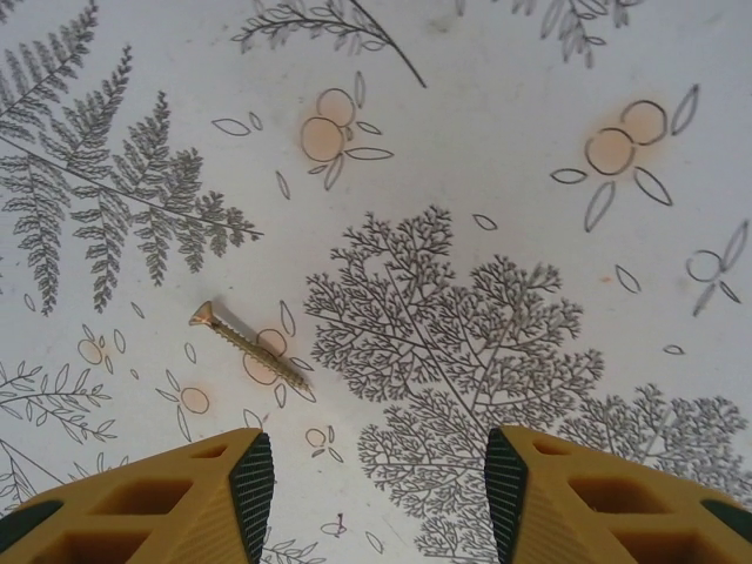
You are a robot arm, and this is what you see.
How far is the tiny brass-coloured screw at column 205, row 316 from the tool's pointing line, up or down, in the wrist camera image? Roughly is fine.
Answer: Up: 1 centimetre
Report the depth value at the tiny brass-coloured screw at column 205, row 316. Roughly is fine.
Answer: 12 centimetres
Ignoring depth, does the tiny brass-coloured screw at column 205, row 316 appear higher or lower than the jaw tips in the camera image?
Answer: Higher
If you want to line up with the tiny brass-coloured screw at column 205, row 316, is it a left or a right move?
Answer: Left
